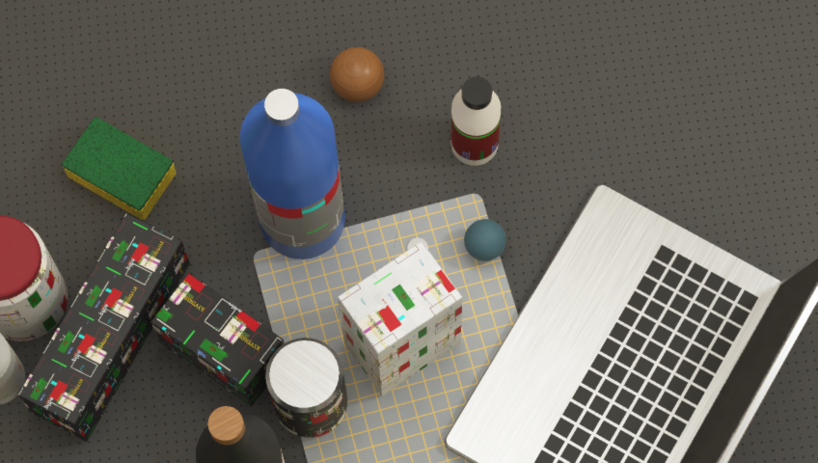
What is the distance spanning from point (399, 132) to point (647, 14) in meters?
0.29

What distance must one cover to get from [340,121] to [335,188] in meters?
0.19

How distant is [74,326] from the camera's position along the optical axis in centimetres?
206.9

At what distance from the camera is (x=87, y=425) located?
6.830ft

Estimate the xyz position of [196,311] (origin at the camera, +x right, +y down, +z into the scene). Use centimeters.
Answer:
(-20.8, 7.8, 207.2)

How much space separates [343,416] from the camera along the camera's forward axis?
6.908 feet

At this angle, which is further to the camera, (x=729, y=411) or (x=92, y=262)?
(x=92, y=262)

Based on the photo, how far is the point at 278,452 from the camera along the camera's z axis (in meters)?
1.91

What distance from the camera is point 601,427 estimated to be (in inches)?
82.35

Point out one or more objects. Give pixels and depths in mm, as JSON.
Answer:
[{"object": "ball", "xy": [357, 74], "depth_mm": 2174}, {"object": "bottle", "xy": [293, 174], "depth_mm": 1941}]

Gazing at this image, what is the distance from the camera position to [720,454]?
6.218ft

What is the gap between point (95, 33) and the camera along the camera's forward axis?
2.25m

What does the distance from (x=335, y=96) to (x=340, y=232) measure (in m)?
0.15

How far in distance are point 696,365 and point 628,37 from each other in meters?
0.37

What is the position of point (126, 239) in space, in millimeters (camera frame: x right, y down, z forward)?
(-279, 8, 2097)

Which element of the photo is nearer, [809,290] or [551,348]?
[809,290]

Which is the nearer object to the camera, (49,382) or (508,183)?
(49,382)

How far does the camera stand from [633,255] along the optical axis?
2.15 m
